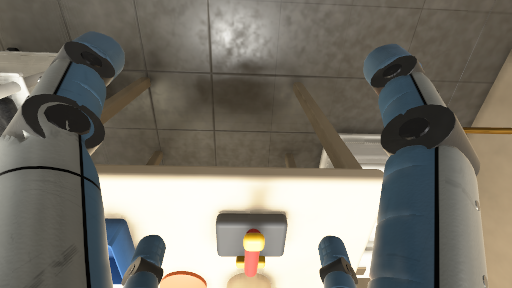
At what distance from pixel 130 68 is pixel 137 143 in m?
0.399

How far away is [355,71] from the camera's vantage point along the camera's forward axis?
1152mm

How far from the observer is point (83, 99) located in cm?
6.8

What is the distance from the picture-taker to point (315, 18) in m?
1.037

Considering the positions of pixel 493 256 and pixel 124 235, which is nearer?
pixel 124 235

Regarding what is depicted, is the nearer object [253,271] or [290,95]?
[253,271]

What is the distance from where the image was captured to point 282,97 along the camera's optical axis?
1.205m

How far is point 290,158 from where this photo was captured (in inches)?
51.69

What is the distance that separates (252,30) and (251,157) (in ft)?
2.138

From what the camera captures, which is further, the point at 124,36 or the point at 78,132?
the point at 124,36

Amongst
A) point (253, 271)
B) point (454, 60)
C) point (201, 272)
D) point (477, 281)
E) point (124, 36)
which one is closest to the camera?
point (477, 281)

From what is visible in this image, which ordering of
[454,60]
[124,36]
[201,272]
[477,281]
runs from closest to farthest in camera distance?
[477,281] → [201,272] → [124,36] → [454,60]

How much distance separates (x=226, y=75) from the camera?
1144 mm

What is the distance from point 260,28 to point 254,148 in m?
0.601

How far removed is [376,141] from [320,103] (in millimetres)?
371

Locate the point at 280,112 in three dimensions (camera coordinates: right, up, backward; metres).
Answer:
(0.125, 0.161, -1.244)

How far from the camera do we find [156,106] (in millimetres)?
1209

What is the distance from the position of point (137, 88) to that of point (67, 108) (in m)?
1.071

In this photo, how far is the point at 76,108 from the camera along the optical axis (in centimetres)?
6.3

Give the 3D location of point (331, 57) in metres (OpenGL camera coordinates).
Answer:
(0.347, 0.398, -1.118)

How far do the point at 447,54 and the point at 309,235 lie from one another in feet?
3.779

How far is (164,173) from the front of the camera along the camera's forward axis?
45.3 cm

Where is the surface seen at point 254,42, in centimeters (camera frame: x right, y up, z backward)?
(-0.7, 45.0, -107.7)
